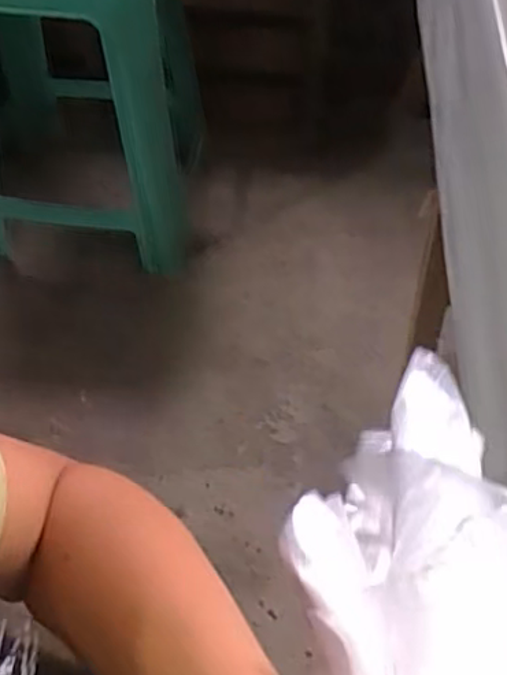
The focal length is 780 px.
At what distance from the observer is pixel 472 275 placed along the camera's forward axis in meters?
0.72

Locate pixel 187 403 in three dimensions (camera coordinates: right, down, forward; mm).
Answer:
(-115, 113, 1353)

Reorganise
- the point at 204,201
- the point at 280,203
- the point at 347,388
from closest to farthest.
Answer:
1. the point at 347,388
2. the point at 280,203
3. the point at 204,201

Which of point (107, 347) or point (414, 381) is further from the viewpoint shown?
point (107, 347)

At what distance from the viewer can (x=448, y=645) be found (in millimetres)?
267

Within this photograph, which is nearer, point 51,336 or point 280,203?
point 51,336

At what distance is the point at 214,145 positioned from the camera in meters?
1.73

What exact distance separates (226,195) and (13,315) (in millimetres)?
595

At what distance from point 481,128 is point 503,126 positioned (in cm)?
4.6

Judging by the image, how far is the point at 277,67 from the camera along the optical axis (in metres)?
1.73

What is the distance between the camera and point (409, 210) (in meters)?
1.54

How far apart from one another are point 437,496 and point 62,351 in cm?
112.6

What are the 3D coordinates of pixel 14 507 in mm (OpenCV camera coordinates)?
(-104, 73, 341)

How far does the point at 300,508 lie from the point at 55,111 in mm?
1449

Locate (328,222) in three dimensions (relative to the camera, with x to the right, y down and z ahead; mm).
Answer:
(145, -224, 1505)

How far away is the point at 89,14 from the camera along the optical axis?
42.57 inches

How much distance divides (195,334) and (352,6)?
2.585 feet

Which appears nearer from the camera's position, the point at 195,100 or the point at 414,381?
the point at 414,381

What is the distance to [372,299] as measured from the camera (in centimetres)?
143.4

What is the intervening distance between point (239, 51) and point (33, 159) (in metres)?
0.52

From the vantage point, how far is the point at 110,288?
4.681 feet

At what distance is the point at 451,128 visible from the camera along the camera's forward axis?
2.563ft

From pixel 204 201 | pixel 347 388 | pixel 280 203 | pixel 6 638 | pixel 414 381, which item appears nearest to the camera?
pixel 6 638
